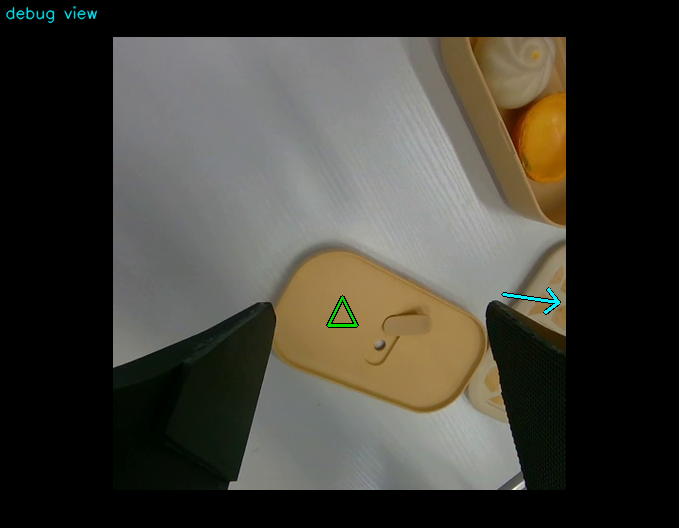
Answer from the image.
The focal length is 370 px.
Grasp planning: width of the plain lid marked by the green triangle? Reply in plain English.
Something like 10.3 cm.
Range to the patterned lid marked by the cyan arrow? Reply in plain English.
I'd say 34.4 cm.
